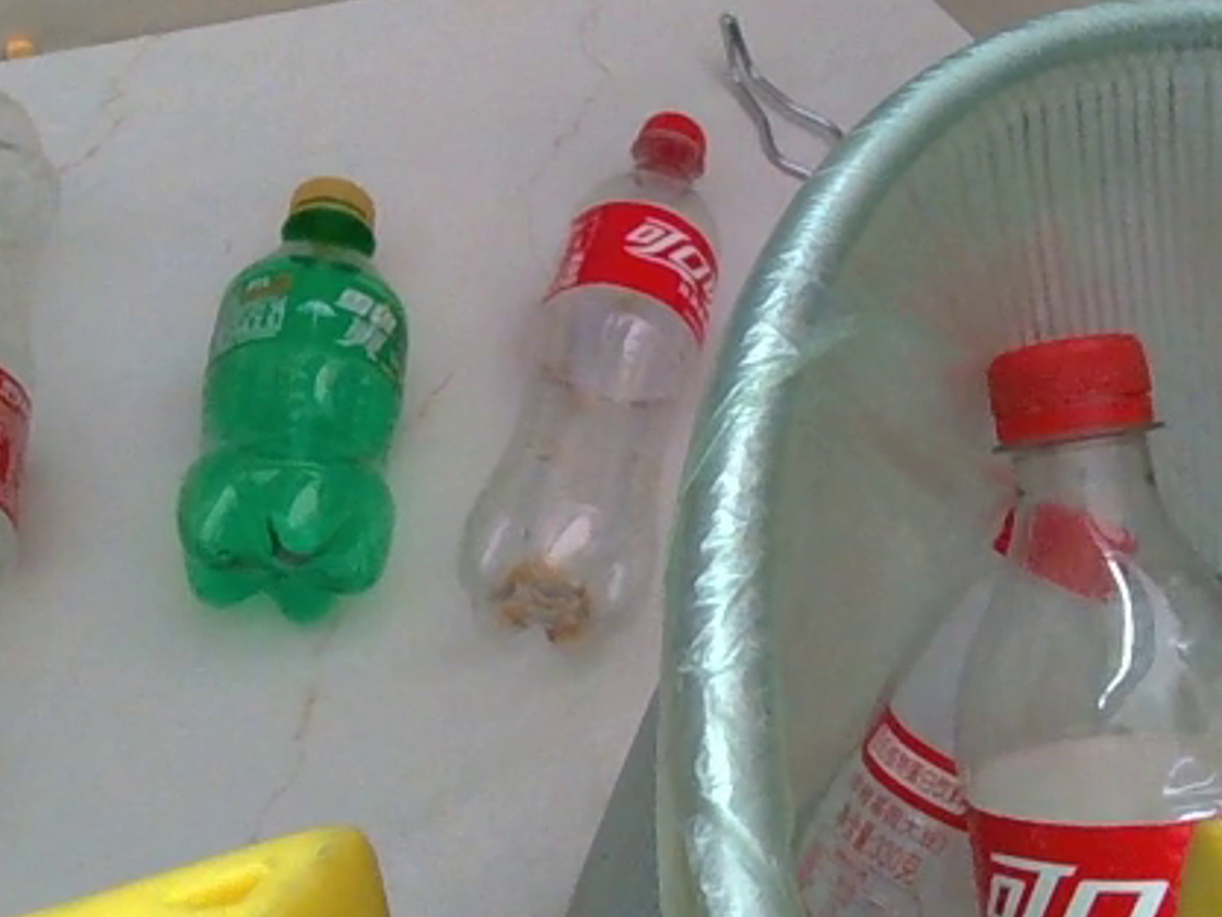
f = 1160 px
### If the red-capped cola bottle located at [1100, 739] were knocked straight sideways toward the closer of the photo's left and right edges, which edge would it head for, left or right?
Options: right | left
right

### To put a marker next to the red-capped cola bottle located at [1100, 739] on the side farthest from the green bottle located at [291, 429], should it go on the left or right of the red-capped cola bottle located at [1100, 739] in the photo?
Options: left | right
right

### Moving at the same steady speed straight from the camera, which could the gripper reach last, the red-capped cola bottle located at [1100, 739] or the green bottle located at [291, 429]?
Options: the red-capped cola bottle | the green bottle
the green bottle

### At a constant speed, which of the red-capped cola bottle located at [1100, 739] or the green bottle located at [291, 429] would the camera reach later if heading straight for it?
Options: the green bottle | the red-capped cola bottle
the green bottle

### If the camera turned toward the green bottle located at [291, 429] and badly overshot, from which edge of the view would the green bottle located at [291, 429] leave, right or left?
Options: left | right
right

